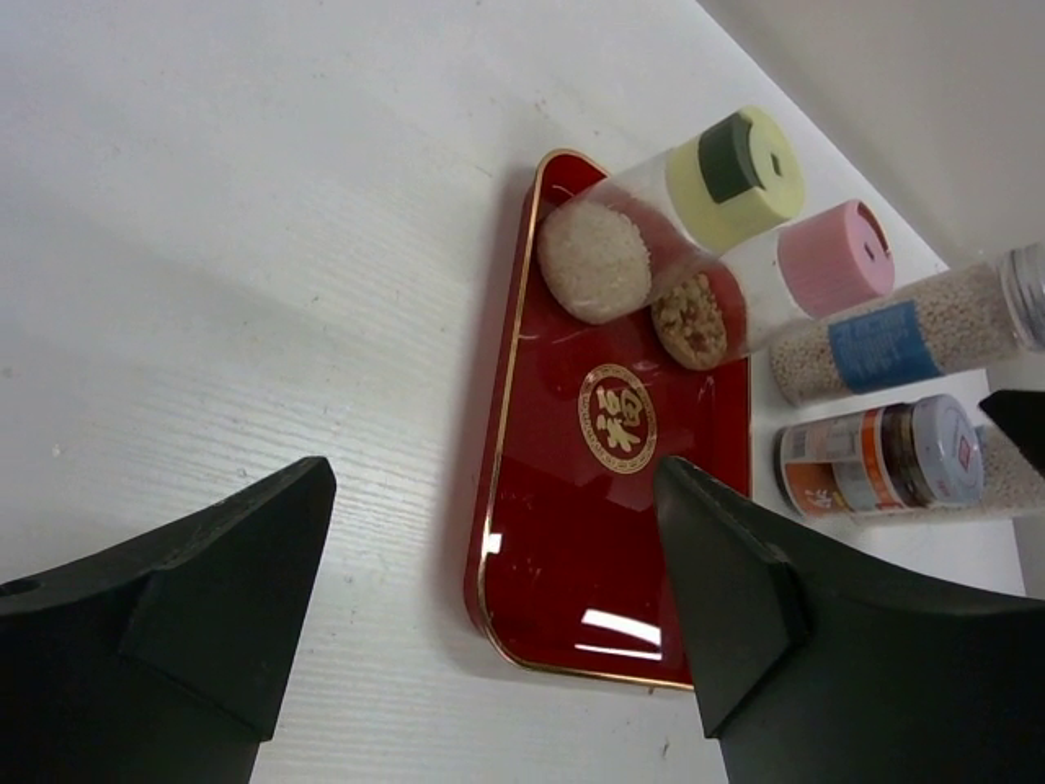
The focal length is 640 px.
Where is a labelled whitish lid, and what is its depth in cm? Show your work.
Position in the image: (949, 453)
Opposite edges: (937, 395), (959, 506)
Size in pixels = sqrt((959 - 937)^2 + (506 - 395)^2) = 113 px
Physical size ≈ 6.1 cm
Depth = focal length * physical size / size in pixels = 640 * 6.1 / 113 = 34.5 cm
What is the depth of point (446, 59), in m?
0.307
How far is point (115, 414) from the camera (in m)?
0.189
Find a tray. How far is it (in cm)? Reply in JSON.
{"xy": [567, 595], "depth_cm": 27.6}
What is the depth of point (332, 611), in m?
0.215
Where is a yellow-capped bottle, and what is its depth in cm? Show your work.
Position in the image: (629, 237)
Opposite edges: (548, 287), (791, 145)
Size in pixels = sqrt((791 - 548)^2 + (287 - 145)^2) = 281 px
Physical size ≈ 11.8 cm
Depth = focal length * physical size / size in pixels = 640 * 11.8 / 281 = 26.9 cm
